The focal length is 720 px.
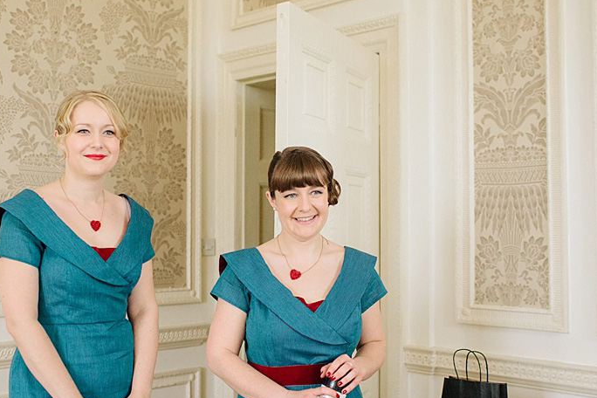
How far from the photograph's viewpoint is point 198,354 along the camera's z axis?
3.55 m

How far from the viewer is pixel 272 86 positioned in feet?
12.3

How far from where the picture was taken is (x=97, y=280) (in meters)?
1.82

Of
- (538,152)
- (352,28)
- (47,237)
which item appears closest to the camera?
(47,237)

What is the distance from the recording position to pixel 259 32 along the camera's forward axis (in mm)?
3502

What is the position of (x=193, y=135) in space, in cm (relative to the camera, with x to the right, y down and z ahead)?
(-52, -31, 356)

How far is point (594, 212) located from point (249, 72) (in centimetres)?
174

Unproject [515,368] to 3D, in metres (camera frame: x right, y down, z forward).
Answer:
(0.77, 0.60, 2.64)

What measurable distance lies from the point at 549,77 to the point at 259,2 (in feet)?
4.94

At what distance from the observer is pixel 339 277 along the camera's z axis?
1.83m

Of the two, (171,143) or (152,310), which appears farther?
(171,143)

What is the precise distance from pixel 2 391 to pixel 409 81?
2.03 metres

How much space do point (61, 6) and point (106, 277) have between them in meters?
1.67

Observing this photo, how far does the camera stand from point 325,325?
175 cm

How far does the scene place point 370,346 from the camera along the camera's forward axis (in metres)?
1.89

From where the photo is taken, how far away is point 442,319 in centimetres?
283

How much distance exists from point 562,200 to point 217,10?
1.99 metres

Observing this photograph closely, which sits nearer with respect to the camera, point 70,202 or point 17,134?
point 70,202

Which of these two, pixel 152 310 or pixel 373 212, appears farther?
pixel 373 212

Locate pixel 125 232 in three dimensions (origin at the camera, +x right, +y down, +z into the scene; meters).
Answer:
(-0.47, 0.09, 1.94)

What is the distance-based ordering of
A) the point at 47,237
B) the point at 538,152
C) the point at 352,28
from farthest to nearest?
1. the point at 352,28
2. the point at 538,152
3. the point at 47,237

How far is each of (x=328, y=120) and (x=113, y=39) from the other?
120cm

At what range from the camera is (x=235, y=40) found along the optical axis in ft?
11.9
